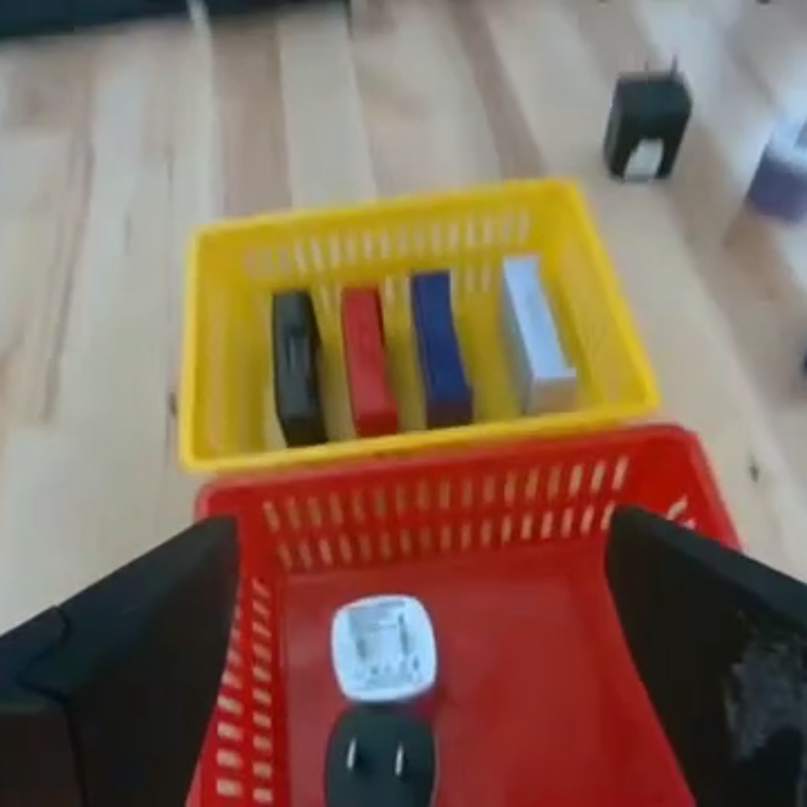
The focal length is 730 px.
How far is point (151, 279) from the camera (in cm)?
35.7
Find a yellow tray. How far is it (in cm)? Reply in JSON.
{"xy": [232, 265], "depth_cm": 29.6}
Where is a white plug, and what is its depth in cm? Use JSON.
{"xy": [379, 651], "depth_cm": 21.0}
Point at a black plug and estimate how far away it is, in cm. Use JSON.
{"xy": [379, 761], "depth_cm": 19.5}
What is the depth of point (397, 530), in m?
0.245
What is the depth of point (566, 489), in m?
0.236
